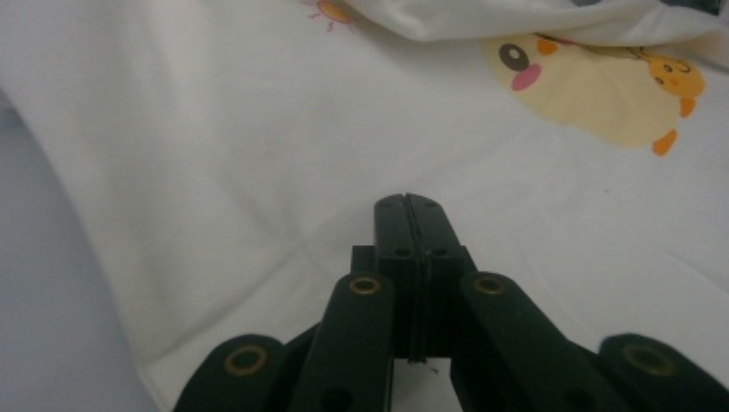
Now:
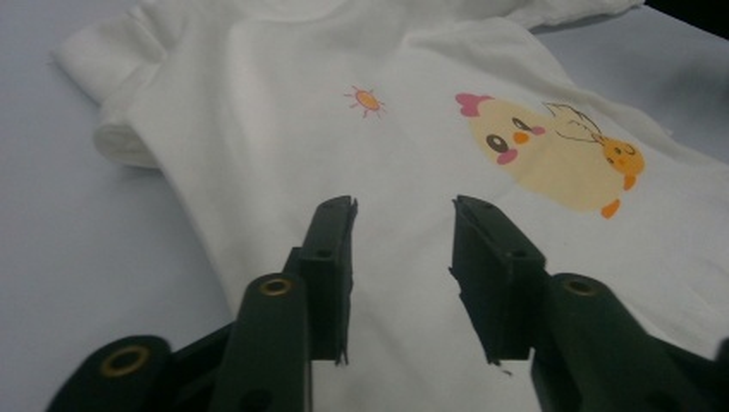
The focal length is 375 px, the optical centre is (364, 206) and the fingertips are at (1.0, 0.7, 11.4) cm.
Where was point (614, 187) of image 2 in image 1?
[668, 115]
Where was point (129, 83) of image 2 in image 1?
out of view
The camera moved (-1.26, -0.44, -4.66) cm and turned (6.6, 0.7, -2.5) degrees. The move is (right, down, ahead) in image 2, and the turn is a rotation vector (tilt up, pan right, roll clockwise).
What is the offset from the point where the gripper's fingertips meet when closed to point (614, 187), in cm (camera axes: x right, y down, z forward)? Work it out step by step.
Match in image 1: (668, 115)
Lens distortion: small
With the camera's turn undone = (668, 115) rotated by (-6.6, -0.7, 2.5) degrees = (658, 173)
Shift in x = 658 - 614 = 44 px
Pixels from centre = 658 - 364 = 294 px
Depth = (focal length * move right - pixels from centre * move ahead) / shift = (375 * (-1.26) - 294 * (-4.66)) / 44 = (-472.5 - (-1370.04)) / 44 = 897.54 / 44 = 20.4 cm
Right of the camera = (x - centre x) * depth / focal length = (614 - 364) * 20.4 / 375 = 13.6 cm
Down from the camera = (y - centre y) * depth / focal length = (187 - 206) * 20.4 / 375 = -1.0 cm
From the fingertips = (right, down, depth) - fingertips = (13.6, -1.0, 20.4) - (1.0, 0.7, 11.4) = (12.6, -1.7, 9.0) cm
Between the fingers? no
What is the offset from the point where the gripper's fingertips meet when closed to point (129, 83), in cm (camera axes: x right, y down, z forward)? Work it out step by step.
Match in image 1: out of view, so can't triangulate
Depth by eye ≈ 16.0 cm
Right of the camera ≈ -10.2 cm
Down from the camera ≈ -5.3 cm
From the fingertips = (right, down, depth) - fingertips = (-10.2, -5.3, 16.0) - (1.0, 0.7, 11.4) = (-11.2, -6.0, 4.6) cm
Between the fingers? no
